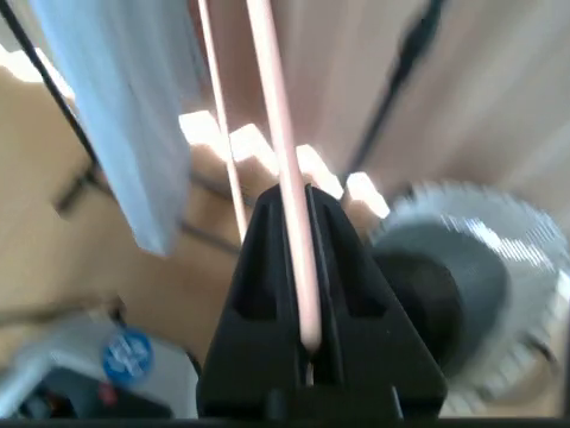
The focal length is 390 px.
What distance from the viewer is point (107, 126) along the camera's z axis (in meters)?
0.473

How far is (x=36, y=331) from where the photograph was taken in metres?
0.996

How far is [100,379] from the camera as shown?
802 millimetres

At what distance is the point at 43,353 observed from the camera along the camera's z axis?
79.4 centimetres

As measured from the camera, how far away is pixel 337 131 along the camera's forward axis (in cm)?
104.7

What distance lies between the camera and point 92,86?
417mm

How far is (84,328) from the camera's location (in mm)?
876

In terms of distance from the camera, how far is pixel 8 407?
711mm

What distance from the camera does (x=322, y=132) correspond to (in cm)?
108.4

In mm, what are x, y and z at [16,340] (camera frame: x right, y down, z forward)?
(-712, 335, 982)
